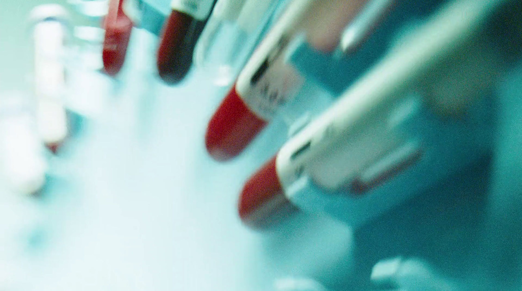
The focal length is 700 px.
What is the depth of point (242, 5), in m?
0.233
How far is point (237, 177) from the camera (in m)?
0.256
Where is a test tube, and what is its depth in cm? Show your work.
Position in the image: (50, 72)
Opposite edges: (48, 4), (53, 151)
Span in the image = sqrt((53 - 48)^2 + (151 - 4)^2) = 147 px
Real span: about 7.5 cm
Distance = focal length * real span / span in the image = 700 * 7.5 / 147 = 35.7 cm
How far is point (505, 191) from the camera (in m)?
0.175
